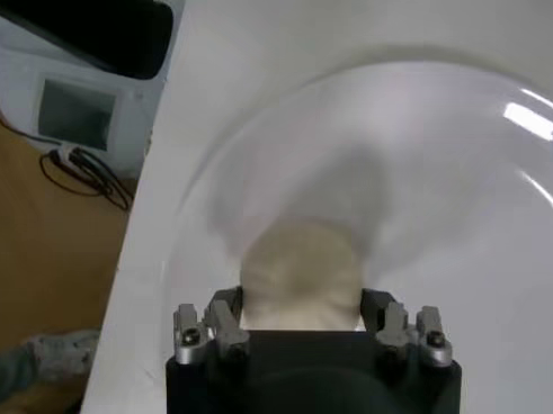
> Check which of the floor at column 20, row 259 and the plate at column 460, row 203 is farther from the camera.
floor
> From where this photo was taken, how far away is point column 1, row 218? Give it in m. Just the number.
1.066
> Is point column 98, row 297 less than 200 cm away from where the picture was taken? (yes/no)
Yes.
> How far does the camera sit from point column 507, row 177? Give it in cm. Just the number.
23.5
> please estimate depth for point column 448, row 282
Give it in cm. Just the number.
24.4
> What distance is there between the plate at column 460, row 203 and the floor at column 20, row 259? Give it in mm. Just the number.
1193
